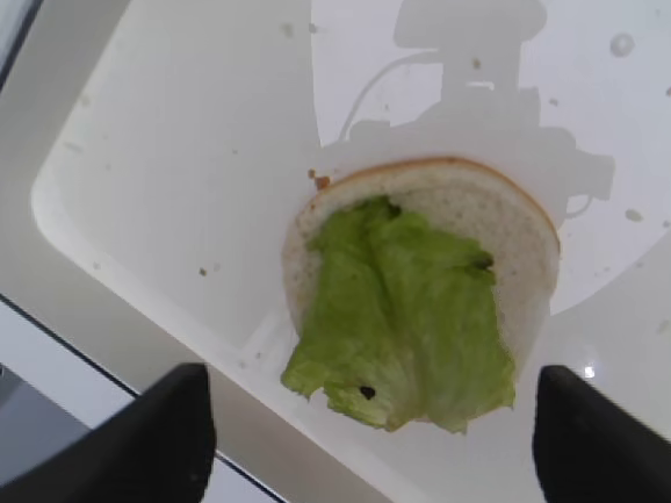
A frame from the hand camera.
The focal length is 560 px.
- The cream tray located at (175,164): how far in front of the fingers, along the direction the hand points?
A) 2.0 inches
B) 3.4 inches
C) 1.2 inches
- B)
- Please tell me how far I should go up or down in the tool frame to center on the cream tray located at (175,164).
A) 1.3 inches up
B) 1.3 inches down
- A)
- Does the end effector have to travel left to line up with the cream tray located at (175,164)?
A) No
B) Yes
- B)
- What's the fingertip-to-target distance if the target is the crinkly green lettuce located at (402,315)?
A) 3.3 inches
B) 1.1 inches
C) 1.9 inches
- C)
